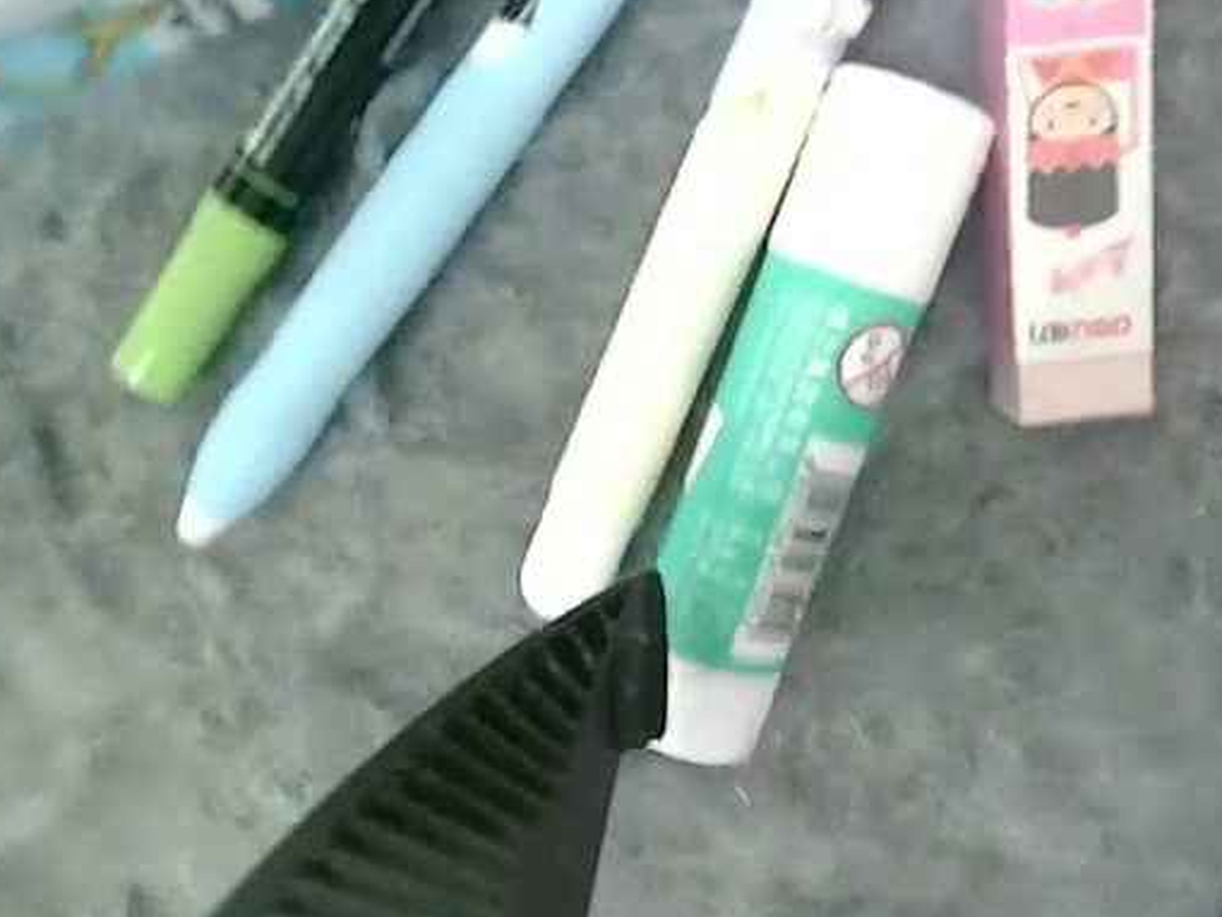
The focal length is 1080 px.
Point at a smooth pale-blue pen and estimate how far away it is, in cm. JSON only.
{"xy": [426, 152], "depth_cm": 13.1}
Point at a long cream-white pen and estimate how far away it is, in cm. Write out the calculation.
Location: (714, 229)
Opposite edges: (662, 212), (755, 251)
Apparent span = sqrt((755 - 662)^2 + (251 - 212)^2) = 101 px
Real span: about 1.3 cm
Depth = focal length * real span / apparent span = 1080 * 1.3 / 101 = 13.9 cm
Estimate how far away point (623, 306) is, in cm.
14.1
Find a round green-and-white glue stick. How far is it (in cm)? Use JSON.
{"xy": [805, 421], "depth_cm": 13.2}
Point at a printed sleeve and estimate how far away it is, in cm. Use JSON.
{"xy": [1069, 142], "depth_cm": 12.5}
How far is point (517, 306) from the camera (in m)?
0.141
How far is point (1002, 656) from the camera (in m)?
0.148
